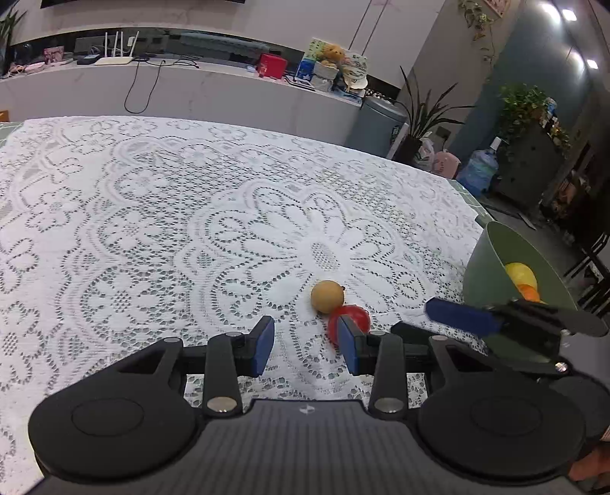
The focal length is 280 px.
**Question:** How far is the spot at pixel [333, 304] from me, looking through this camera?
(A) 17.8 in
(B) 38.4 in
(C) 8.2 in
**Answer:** C

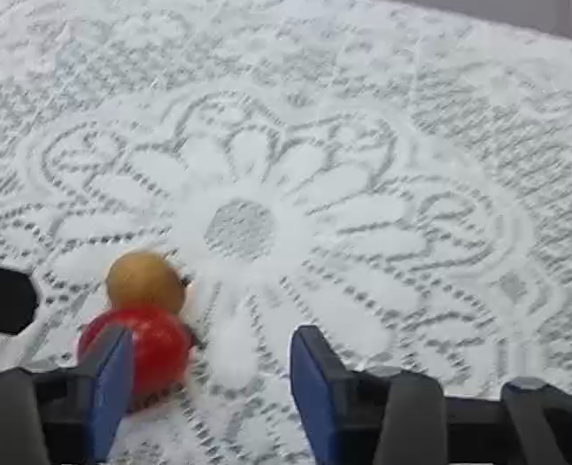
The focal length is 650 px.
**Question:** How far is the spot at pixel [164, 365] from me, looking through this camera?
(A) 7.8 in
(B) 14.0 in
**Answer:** A

